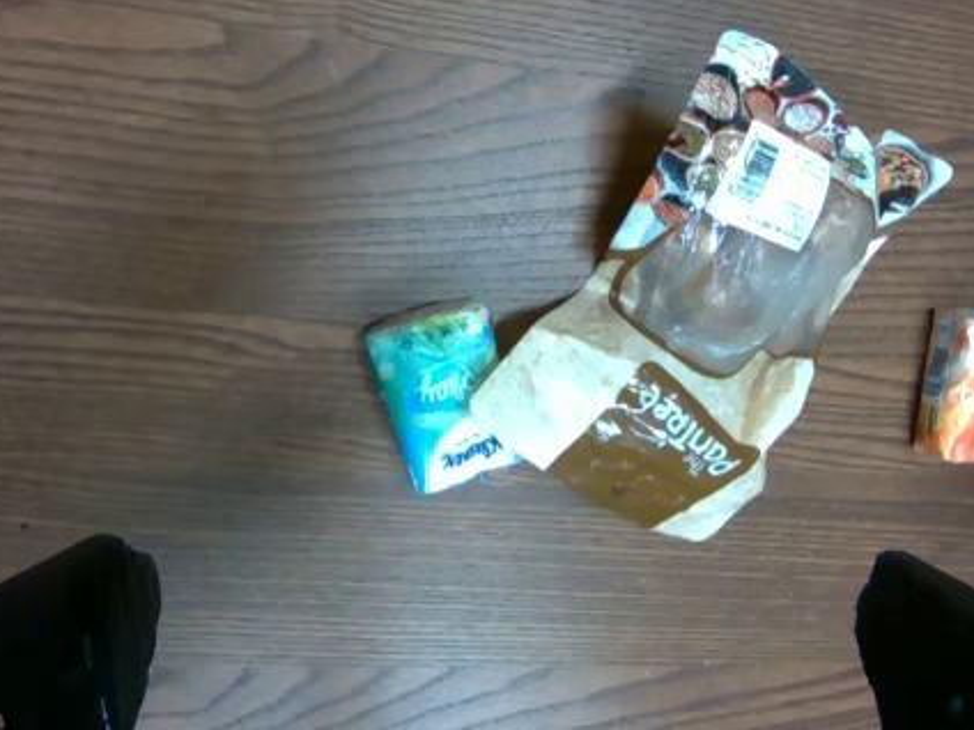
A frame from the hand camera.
* **jaw tips to the teal packet at (x=435, y=352) forward along the gripper's axis (inches):** 8
* **Euclidean distance to the white label at (x=766, y=200) from fingertips (inches):** 9
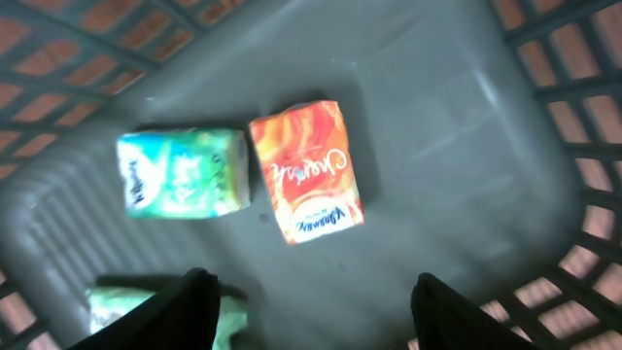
* **jaw tips to the orange snack bag at (x=301, y=135) forward along the gripper's axis (inches):** 4
* **Euclidean distance to the packet at (x=182, y=166) from fingertips (inches):** 5
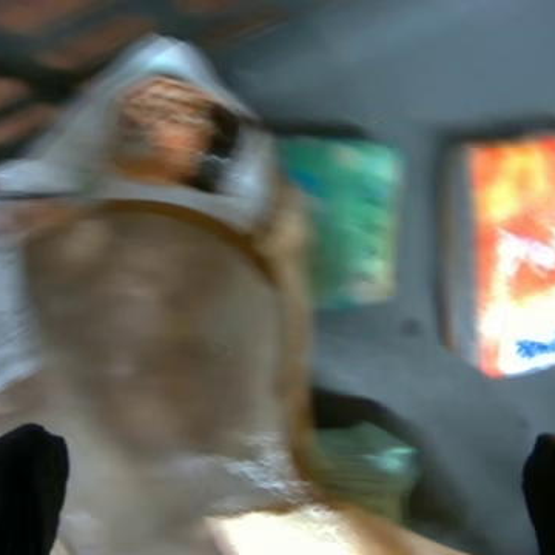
* **jaw tips to the orange snack bag at (x=551, y=182) forward along the gripper's axis (inches):** 3
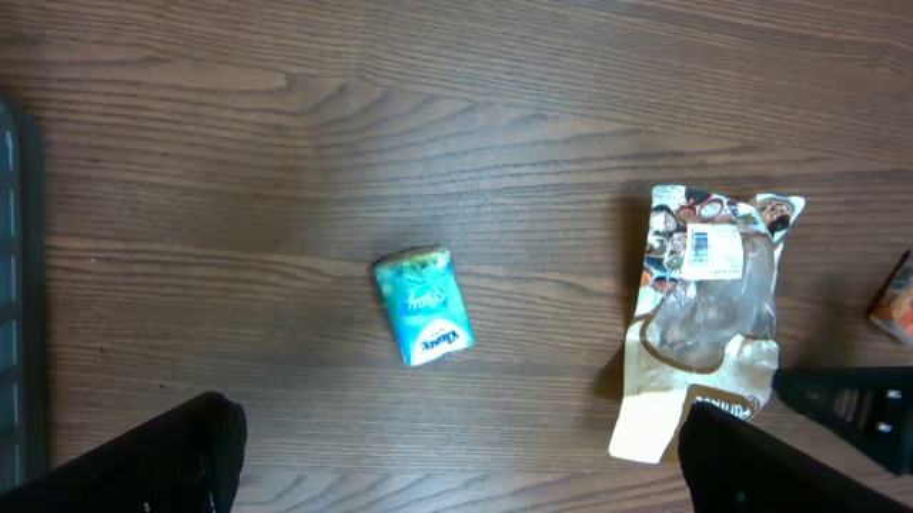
* **jaw tips to the teal packet at (x=417, y=280) forward along the gripper's axis (inches):** 8
